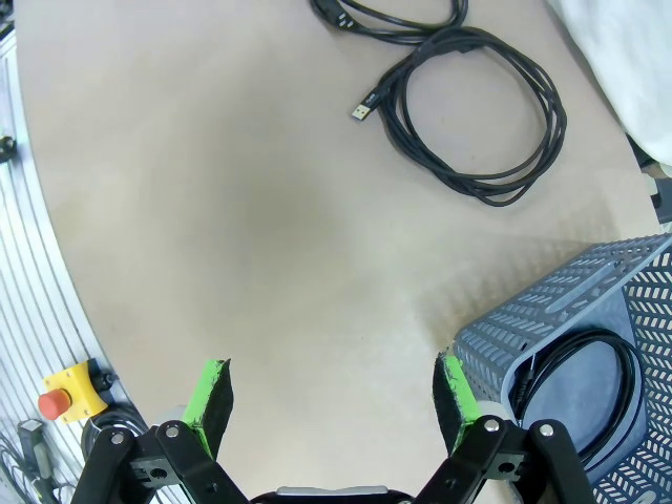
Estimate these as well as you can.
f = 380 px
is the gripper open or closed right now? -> it's open, with its two fingers spread wide apart.
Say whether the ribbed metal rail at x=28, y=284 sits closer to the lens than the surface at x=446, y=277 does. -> Nope.
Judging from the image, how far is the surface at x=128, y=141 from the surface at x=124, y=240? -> About 95 mm.
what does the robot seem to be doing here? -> it looks like it's putting coiled black cables into a basket.
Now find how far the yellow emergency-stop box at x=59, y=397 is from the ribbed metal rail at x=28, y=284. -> About 198 mm.
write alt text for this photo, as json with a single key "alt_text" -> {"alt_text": "view from above of a beige table with coiled black cables, a grey-blue plastic basket and a yellow box with a red button"}
